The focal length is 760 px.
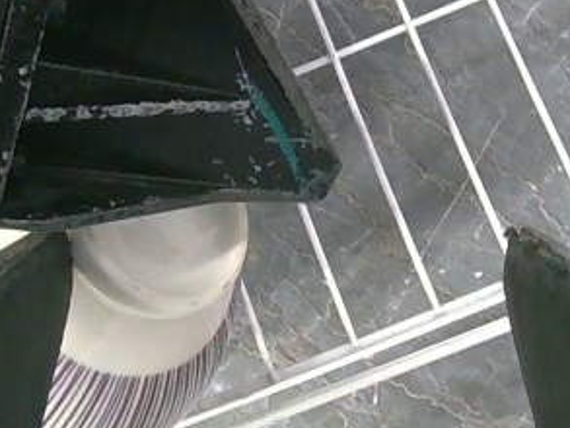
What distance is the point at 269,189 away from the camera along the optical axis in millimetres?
166

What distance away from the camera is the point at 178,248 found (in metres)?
0.163

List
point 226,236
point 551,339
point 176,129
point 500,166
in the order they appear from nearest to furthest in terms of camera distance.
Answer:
point 551,339 → point 176,129 → point 226,236 → point 500,166

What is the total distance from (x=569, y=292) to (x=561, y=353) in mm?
11

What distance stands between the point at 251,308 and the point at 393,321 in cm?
5.1

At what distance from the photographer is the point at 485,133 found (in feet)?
0.893

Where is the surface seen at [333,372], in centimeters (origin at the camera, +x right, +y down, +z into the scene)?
(1.7, 5.5, 27.0)

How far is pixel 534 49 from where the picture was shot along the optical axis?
0.273 m

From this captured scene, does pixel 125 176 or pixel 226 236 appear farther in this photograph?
pixel 226 236

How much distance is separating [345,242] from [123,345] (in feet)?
0.413

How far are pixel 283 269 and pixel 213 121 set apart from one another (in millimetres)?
133

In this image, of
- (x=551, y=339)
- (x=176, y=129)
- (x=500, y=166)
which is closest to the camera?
(x=551, y=339)

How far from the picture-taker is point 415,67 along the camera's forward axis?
0.910ft

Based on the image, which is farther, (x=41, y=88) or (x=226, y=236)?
(x=226, y=236)

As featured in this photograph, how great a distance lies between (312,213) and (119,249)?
0.423ft

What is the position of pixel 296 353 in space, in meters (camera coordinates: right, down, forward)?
(0.004, 0.049, 0.272)

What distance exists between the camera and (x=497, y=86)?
27.3cm

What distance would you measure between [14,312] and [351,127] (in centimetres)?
17.8

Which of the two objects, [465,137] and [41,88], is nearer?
[41,88]

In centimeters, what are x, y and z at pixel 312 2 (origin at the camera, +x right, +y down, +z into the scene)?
(1.0, -7.9, 28.1)

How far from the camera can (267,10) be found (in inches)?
11.26

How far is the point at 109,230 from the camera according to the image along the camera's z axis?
15.5 cm

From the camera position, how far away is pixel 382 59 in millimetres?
279
